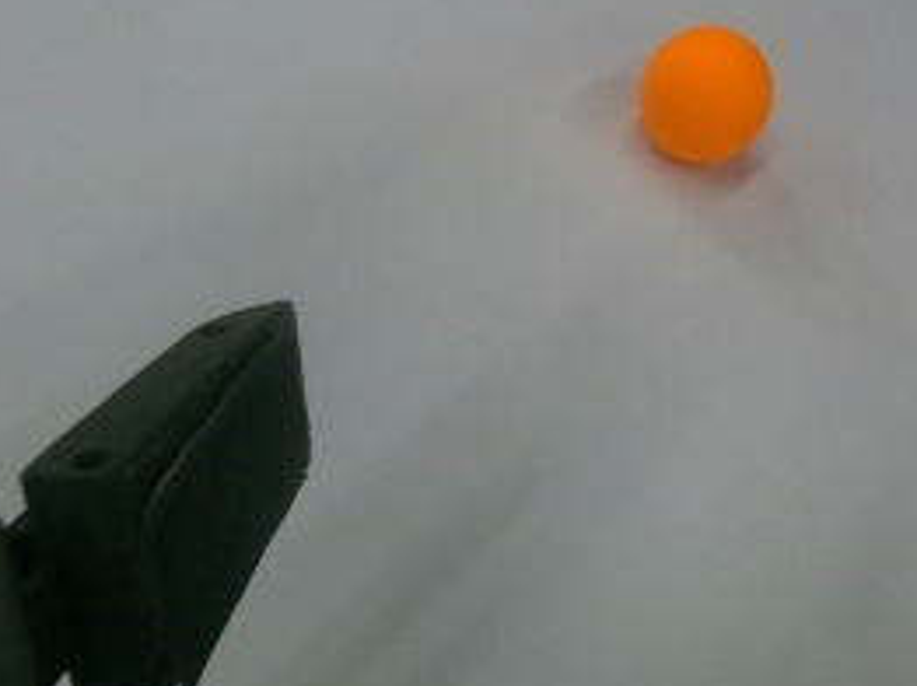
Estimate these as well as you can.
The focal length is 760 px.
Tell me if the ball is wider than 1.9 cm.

yes

